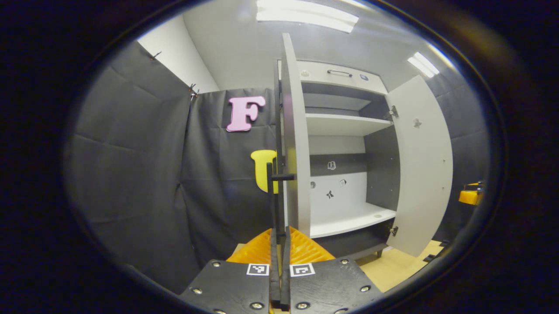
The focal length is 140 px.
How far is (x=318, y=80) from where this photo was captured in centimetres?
17.4

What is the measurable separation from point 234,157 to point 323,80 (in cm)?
31.7

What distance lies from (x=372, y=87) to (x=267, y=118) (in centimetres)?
30.0

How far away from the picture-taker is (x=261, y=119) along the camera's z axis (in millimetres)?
398

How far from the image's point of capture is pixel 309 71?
176 mm

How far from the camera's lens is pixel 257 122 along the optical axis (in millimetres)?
398

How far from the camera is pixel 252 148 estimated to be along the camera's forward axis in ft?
1.275

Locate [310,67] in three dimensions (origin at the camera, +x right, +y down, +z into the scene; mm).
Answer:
(52, -171, 178)

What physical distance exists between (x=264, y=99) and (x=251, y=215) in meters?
0.403

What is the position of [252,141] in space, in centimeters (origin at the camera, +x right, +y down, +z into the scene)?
(-7.6, -5.6, 39.1)

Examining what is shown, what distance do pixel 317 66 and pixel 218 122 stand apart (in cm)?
33.9

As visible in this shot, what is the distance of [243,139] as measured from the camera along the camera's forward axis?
1.289 ft

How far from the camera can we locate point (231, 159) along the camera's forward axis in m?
0.386

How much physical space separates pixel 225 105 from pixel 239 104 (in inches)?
1.94

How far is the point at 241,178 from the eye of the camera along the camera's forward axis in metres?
0.380

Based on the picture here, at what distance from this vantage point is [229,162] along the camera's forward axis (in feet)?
1.266

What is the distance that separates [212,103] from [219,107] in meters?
0.042

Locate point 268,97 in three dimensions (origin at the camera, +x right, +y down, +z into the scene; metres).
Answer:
(-0.033, -0.225, 0.407)
